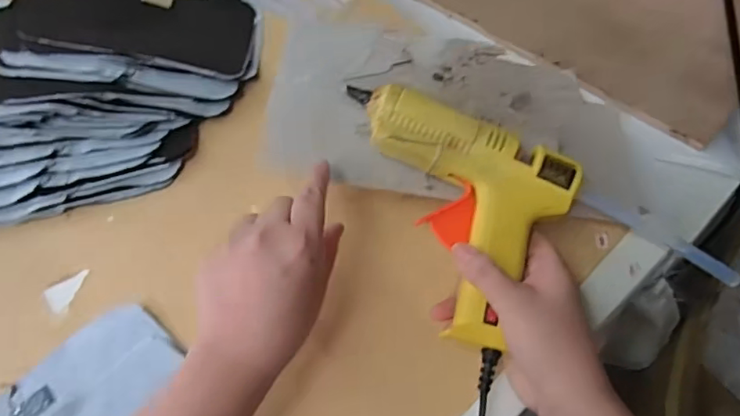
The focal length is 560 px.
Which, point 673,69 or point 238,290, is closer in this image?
point 238,290

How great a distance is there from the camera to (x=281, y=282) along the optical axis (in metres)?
0.333

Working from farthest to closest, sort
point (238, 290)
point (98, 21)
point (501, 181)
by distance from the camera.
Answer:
point (98, 21), point (501, 181), point (238, 290)

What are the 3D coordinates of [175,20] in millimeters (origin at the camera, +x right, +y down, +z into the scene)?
(-237, -228, 684)

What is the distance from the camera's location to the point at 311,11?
0.589 m

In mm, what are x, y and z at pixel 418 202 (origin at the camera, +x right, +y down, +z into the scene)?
(41, -4, 474)

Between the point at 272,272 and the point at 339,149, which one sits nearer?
the point at 272,272

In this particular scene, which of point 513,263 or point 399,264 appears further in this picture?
point 399,264

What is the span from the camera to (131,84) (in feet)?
1.633

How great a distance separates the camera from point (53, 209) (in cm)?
47.9

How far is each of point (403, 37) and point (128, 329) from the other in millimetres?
329

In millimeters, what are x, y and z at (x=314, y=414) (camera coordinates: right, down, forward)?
(-39, 145, 396)

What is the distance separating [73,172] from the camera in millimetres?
480

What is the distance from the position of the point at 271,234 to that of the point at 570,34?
0.430m

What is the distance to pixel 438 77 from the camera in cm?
46.8

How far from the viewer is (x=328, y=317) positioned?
0.430m

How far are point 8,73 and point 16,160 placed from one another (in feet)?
0.241

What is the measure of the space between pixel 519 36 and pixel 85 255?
506 millimetres

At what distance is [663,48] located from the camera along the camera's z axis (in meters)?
0.520

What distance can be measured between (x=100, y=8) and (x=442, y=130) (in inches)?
17.85

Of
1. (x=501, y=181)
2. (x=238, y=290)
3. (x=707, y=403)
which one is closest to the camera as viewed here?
(x=238, y=290)

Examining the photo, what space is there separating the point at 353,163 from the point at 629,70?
0.314 m

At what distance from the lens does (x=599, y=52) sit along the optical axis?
585 millimetres
